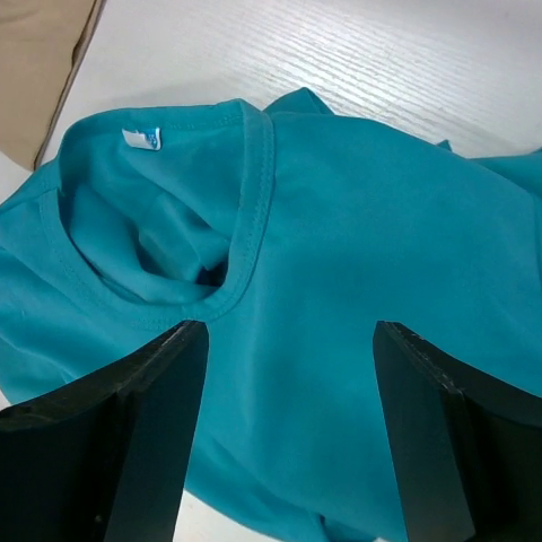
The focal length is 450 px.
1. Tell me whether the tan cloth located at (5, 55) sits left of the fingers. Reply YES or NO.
YES
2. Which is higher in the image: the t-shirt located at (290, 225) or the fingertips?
the t-shirt located at (290, 225)
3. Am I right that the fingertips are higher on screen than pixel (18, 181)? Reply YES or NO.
NO
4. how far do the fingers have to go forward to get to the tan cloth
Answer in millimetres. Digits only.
238
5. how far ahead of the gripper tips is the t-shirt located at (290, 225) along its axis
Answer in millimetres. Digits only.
61
